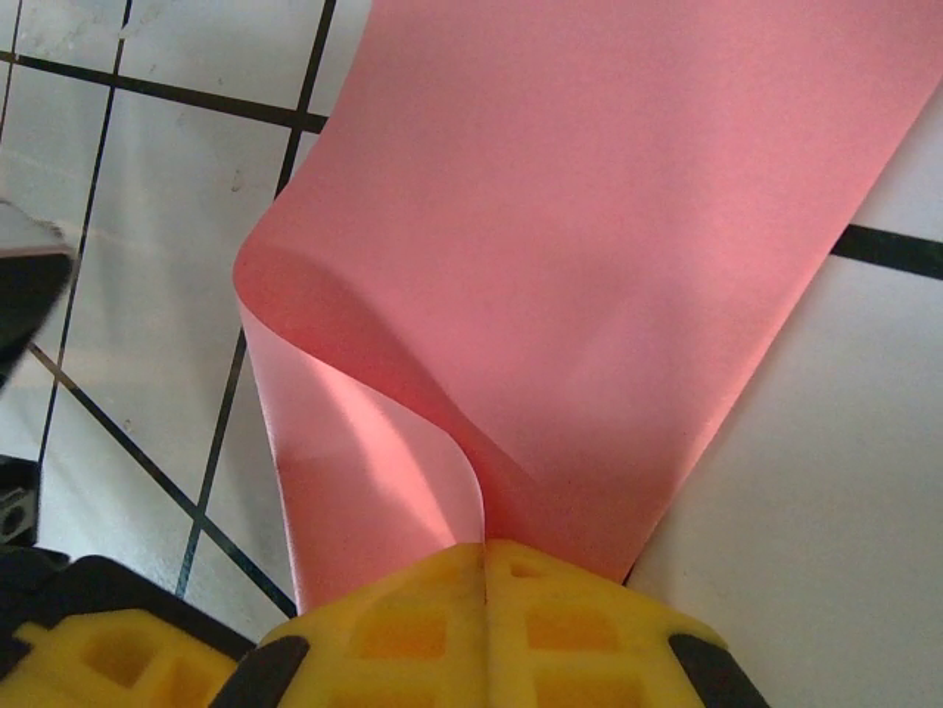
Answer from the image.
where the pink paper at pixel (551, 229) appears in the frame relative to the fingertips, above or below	above
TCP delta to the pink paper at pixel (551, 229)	right 10 mm, up 50 mm, forward 23 mm
